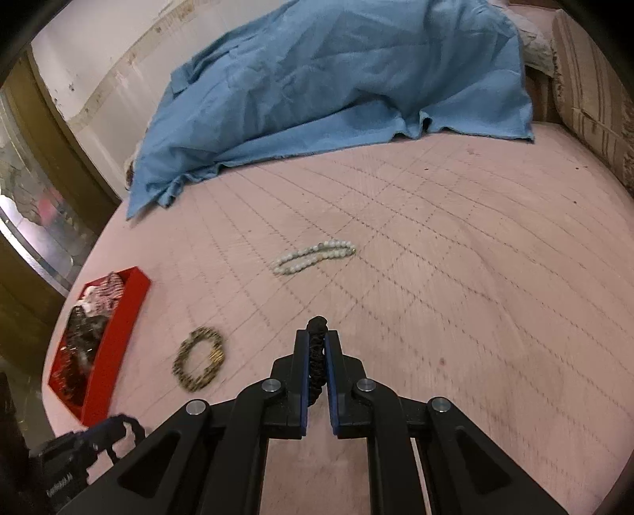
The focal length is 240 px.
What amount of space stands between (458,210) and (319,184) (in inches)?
7.03

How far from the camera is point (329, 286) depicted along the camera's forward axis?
20.8 cm

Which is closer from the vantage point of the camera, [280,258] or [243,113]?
[280,258]

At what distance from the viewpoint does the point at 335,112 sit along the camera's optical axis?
1.220 ft

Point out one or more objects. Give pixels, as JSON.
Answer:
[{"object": "pearl bracelet", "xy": [313, 256]}, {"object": "black beaded bracelet", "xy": [317, 357]}]

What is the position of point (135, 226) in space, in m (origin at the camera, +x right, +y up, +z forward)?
(-0.440, 0.117, 0.478)

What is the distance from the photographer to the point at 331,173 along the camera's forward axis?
31.6cm

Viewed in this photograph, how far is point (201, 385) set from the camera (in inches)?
7.09

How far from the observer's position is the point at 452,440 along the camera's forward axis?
0.045 m

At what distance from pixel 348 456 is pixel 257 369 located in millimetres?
97

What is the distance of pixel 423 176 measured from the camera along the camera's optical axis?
0.256m

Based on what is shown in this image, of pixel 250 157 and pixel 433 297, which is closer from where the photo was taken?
pixel 433 297

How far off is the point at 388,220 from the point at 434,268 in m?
0.073

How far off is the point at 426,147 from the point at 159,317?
0.429 m

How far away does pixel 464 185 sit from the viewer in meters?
0.226

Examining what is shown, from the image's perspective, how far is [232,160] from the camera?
0.458 metres

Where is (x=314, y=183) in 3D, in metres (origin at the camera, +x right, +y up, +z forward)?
(0.003, 0.120, 0.312)

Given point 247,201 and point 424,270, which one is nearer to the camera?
point 424,270
